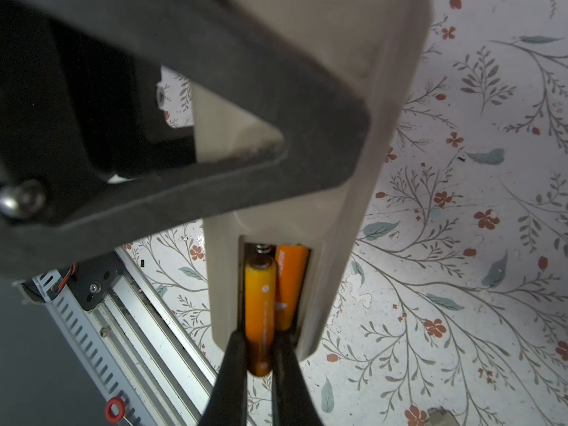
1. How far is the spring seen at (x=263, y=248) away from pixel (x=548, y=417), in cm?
Roughly 28.2 cm in a straight line.
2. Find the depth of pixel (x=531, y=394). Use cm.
Pixel (x=531, y=394) sits about 21.5 cm away.
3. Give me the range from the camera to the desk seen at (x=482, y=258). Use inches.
Somewhere near 8.8 in.
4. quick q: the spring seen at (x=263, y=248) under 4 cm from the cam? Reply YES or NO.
NO
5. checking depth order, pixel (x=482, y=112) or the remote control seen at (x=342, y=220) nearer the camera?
The remote control seen at (x=342, y=220) is in front.
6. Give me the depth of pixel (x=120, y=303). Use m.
It's about 0.283 m away.
